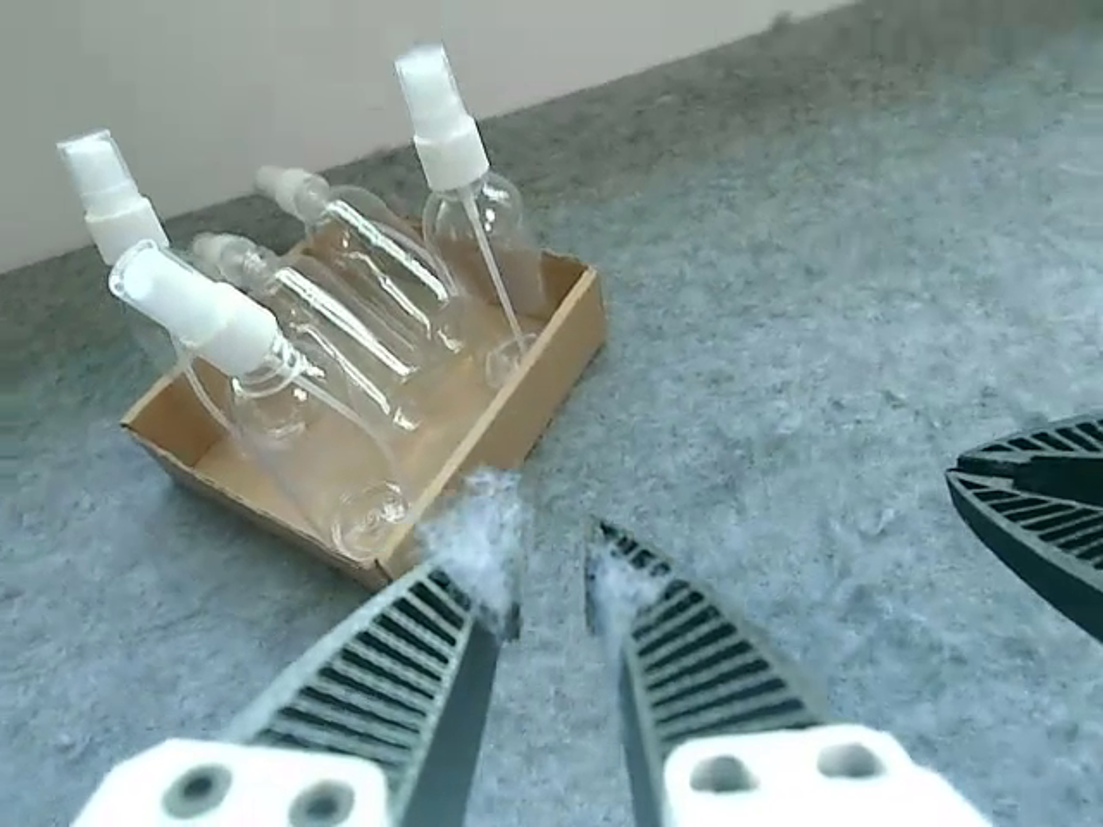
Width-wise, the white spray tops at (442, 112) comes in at 19 mm.
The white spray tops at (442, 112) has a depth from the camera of 264 mm.
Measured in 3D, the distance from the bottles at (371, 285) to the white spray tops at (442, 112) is 110 mm.
